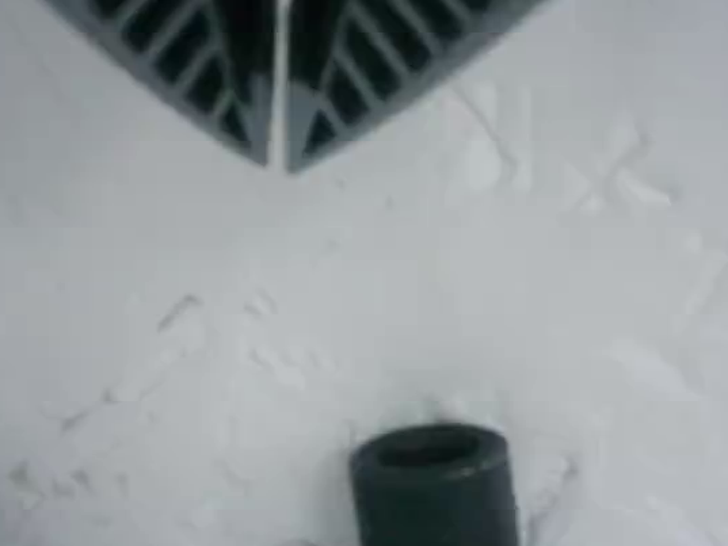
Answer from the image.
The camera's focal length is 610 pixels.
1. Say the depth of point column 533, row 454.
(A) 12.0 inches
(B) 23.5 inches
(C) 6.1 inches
(C) 6.1 inches
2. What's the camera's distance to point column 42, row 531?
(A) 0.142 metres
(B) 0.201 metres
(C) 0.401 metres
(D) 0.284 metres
(A) 0.142 metres
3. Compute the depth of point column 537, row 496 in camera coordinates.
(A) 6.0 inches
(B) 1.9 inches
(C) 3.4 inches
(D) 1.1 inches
(A) 6.0 inches
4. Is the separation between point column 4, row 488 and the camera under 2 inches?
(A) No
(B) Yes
(A) No
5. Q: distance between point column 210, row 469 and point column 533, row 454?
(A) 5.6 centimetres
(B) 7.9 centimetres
(B) 7.9 centimetres
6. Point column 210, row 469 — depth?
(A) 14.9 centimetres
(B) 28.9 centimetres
(A) 14.9 centimetres
